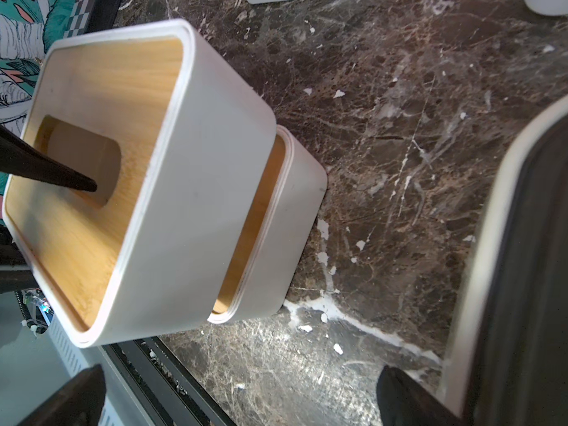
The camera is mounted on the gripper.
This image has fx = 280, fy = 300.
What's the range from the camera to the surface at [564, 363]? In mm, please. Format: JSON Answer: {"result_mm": 98}
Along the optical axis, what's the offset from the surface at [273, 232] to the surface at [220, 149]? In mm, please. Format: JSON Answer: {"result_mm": -64}
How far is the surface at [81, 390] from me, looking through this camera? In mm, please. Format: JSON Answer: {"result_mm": 71}
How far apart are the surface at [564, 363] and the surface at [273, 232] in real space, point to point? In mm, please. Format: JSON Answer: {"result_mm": 120}
